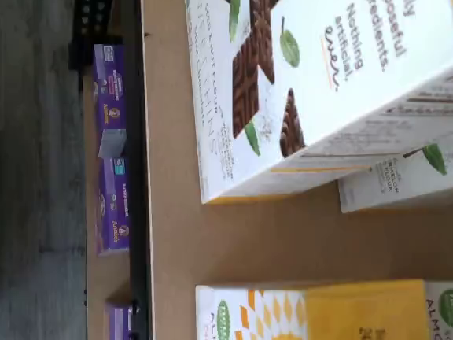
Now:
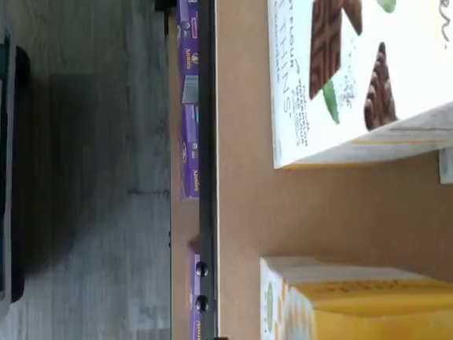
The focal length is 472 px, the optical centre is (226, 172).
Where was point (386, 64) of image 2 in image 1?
[295, 105]
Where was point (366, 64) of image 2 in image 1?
[279, 106]
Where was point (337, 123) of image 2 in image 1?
[258, 155]
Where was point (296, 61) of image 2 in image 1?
[219, 108]
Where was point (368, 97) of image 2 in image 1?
[282, 131]
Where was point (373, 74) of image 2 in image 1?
[285, 113]
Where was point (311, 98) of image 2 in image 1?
[235, 137]
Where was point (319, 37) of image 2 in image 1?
[240, 87]
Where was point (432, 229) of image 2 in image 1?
[338, 252]
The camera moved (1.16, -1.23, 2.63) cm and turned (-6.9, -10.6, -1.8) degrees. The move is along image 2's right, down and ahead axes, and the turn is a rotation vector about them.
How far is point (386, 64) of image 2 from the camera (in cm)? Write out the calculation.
Same point in image 1: (295, 105)
Lens distortion: small
With the camera's turn undone = (295, 105) rotated by (6.9, 10.6, 1.8) degrees = (394, 45)
Disparity in y = 45 − 64 = -19 px
Pixels from centre = 45 − 172 = -127 px
Depth = (focal length × move down − pixels from centre × move ahead) / disparity = (472 × (-1.23) − (-127) × 2.63) / (-19) = (-580.56 − (-334.01)) / (-19) = -246.55 / (-19) = 13.0 cm
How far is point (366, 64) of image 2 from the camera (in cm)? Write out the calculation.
Same point in image 1: (279, 106)
Lens distortion: small
With the camera's turn undone = (279, 106) rotated by (6.9, 10.6, 1.8) degrees = (376, 46)
Disparity in y = 46 − 64 = -18 px
Pixels from centre = 46 − 172 = -126 px
Depth = (focal length × move down − pixels from centre × move ahead) / disparity = (472 × (-1.23) − (-126) × 2.63) / (-18) = (-580.56 − (-331.38)) / (-18) = -249.18 / (-18) = 13.8 cm
